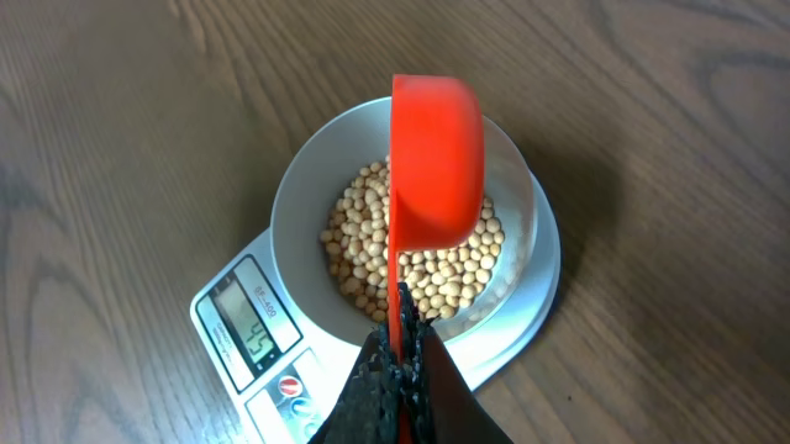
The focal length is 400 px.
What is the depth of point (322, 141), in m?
0.200
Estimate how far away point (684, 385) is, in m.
0.202
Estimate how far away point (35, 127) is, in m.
0.380
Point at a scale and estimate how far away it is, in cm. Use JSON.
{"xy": [284, 363], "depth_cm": 23.4}
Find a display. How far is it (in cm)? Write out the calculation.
Pixel: (245, 320)
Edge pixels: (226, 288), (265, 356)
Size in the image = sqrt((265 - 226)**2 + (356 - 288)**2) = 78 px
Actual size ~ 5.1 cm
Distance from the camera = focal length * actual size / size in the image = 400 * 5.1 / 78 = 26.2 cm
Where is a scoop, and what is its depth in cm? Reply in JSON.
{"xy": [437, 156], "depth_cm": 9.9}
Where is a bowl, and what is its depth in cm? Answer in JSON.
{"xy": [349, 143], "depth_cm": 20.9}
